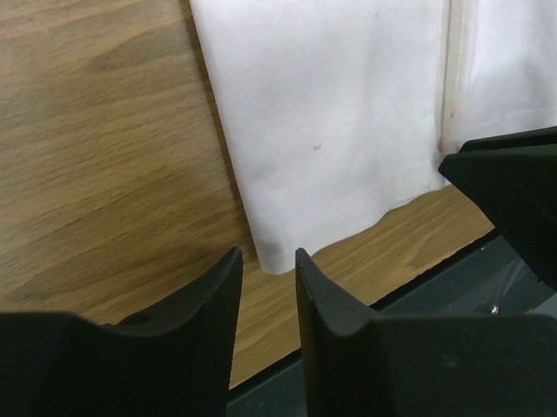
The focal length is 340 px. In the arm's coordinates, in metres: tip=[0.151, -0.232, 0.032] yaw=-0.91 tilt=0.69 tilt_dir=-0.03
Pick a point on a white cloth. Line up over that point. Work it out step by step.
White cloth: pixel (329, 86)
Where the gripper would land: (254, 243)
Gap right in the image ≈ 0.039 m
Gap up in the image ≈ 0.068 m
Image right, in the arm's axes = (cos(yaw), sin(yaw)) = (cos(-0.91), sin(-0.91)) = (0.614, -0.790)
Image up, in the arm's axes = (-sin(yaw), cos(yaw)) = (0.790, 0.614)
Move = gap right · image right + gap up · image up = 0.039 · (0.614, -0.790) + 0.068 · (0.790, 0.614) = (0.078, 0.011) m
Goal = tip + move = (0.151, -0.232) + (0.078, 0.011) = (0.229, -0.221) m
Distance to move = √(0.078² + 0.011²) = 0.079 m
Lined up before moving (within 0.02 m)? 0.079 ≥ 0.02, so no
